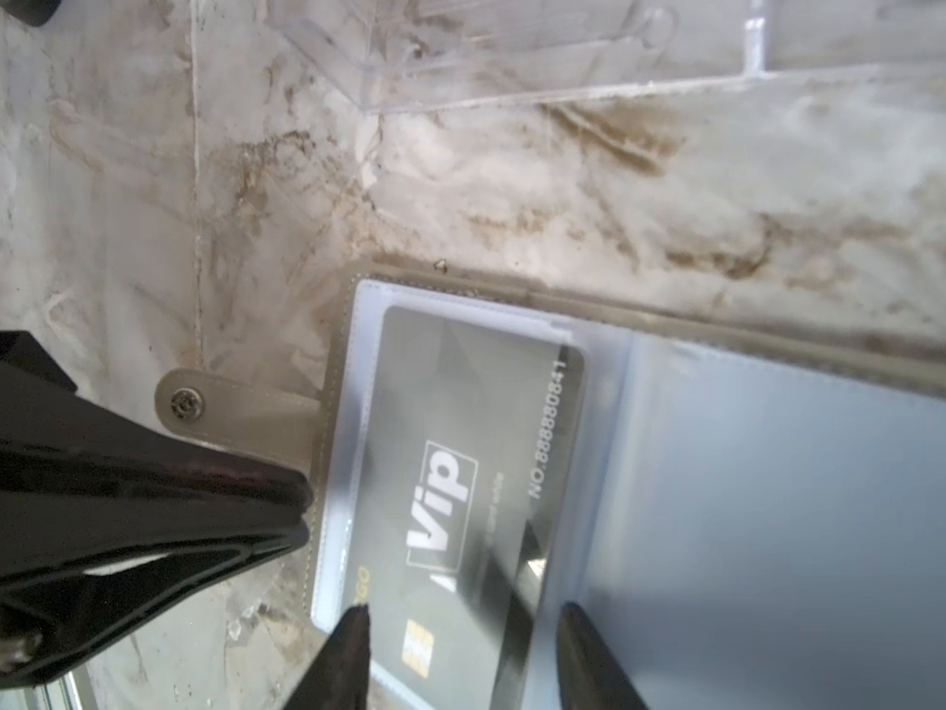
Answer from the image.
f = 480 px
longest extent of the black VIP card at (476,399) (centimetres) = 8.7
